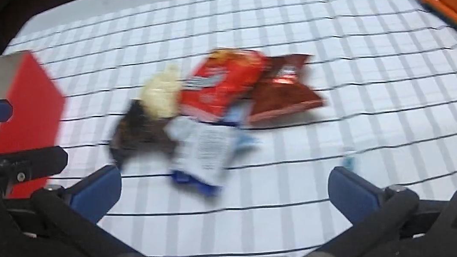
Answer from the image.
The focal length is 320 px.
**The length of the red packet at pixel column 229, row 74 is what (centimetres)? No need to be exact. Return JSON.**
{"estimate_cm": 10}

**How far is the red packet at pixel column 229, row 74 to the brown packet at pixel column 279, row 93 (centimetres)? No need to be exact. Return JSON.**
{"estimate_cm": 6}

